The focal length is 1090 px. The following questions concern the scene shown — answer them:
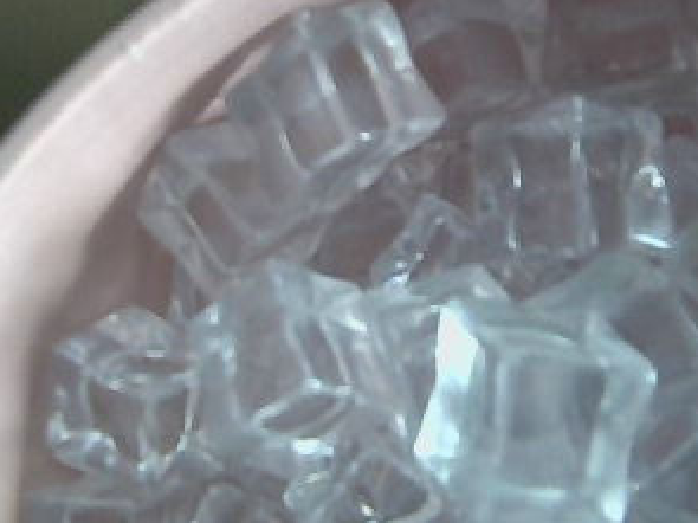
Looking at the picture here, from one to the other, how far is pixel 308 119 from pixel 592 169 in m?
0.044

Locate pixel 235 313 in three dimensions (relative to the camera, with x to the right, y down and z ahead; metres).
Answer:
(-0.017, 0.008, 0.169)

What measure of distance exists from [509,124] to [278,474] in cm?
6.4

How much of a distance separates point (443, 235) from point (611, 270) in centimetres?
2.6

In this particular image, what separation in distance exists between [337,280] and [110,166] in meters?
0.041

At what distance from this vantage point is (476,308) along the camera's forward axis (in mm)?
152

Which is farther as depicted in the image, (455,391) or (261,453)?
(261,453)

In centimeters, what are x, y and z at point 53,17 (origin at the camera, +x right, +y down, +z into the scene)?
(-5.8, -4.8, 21.2)

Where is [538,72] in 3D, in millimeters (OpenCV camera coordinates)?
(28, -28, 161)

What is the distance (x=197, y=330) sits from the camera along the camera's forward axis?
0.173 m

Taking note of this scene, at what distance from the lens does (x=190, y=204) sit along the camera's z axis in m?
0.168

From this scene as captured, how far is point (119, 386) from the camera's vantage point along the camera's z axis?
0.579 ft

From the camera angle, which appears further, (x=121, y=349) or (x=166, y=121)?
(x=121, y=349)

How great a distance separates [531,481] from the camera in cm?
14.3

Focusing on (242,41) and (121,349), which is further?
(121,349)

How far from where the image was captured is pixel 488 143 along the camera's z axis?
0.543 ft

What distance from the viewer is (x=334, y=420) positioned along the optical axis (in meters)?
0.165

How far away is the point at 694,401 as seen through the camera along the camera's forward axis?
0.164m

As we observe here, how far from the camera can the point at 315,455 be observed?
6.65 inches
